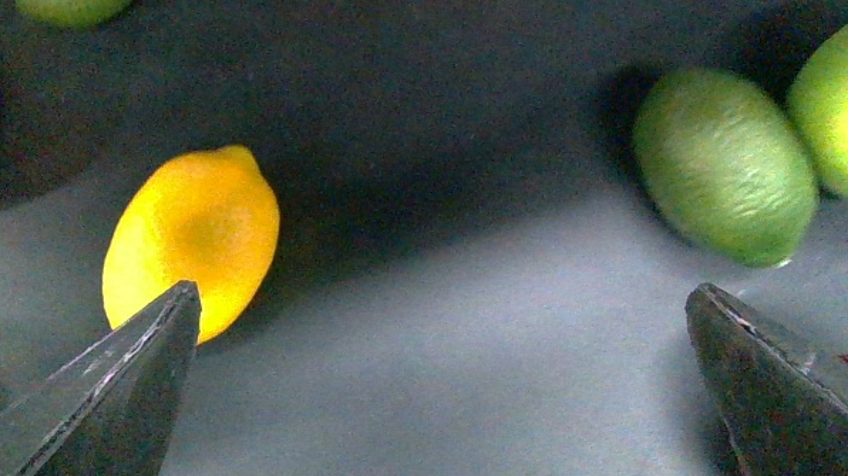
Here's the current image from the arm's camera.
[request] Work out how far left or right the lemon located at (x=195, y=239) is from the claw. I need it in meters. No need to be exact.
[reply] left 0.08 m
[request] On which side, left or right, of the fingers is the limes located at (x=723, y=164)?
[reply] right
[request] Does the TCP fall short of the lemon located at (x=195, y=239) after 0.19 m along its heading?
[reply] no
[request] How far ahead of the fingertips is the limes located at (x=723, y=164), measured along the gripper's pointing direction? I need it in meters. No need to be exact.
[reply] about 0.11 m
